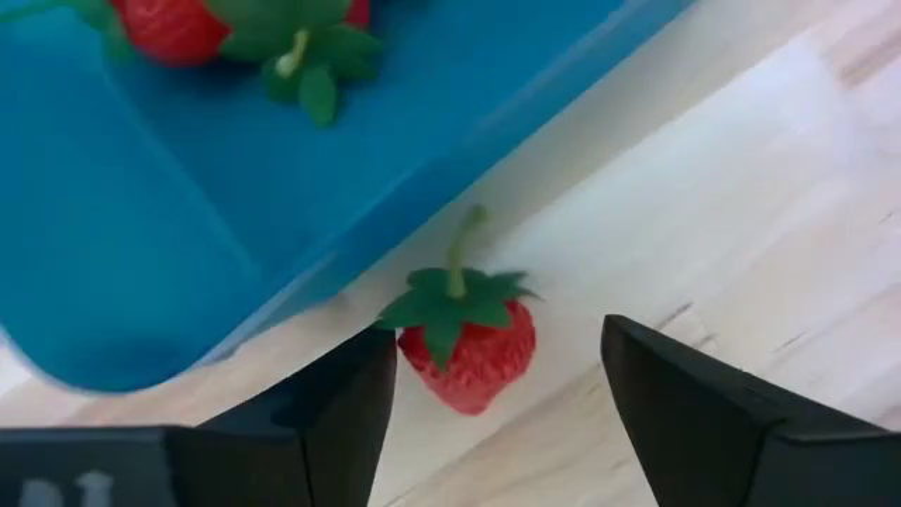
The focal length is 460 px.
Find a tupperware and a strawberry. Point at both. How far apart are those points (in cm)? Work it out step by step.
Tupperware: at (185, 241), depth ≈ 11.2 cm
Strawberry: at (465, 334), depth ≈ 10.8 cm
Gap in the image plane ≈ 7.2 cm
Depth gap = 11.2 − 10.8 = 0.4 cm
Total distance = √(gap in the image plane² + depth gap²) = √(7.2² + 0.4²) = 7.2 cm
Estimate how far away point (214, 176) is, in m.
0.131
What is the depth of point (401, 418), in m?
0.126
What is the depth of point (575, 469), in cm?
12.3
